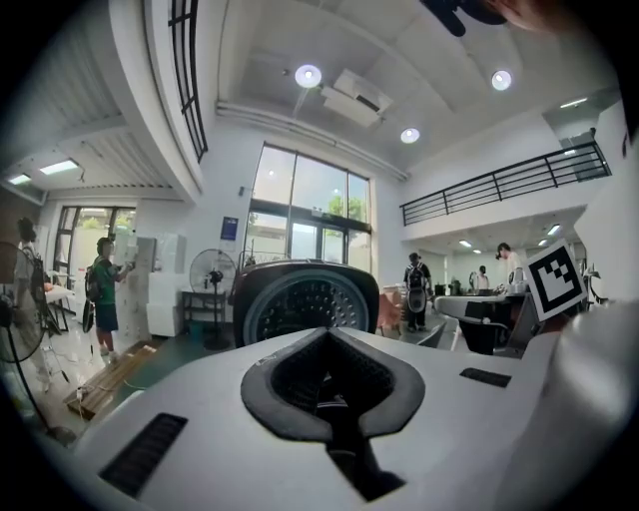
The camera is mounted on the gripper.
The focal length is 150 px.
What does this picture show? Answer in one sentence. It is a fisheye view of a bright, high-ceilinged indoor workspace with several people in the background and a pale surface with a dark fitting up close.
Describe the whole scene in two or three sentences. A wide-angle camera looks out over a large white room with tall windows, round ceiling lights and an upper level with black railings. People are standing around the room, with fans on the left and desks on the right. Close to the camera are a pale surface with a dark opening and a tilted black-and-white square marker.
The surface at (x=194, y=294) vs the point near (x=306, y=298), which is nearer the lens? The point near (x=306, y=298).
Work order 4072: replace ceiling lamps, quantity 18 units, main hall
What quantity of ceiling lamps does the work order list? 18 units
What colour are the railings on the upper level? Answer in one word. Black
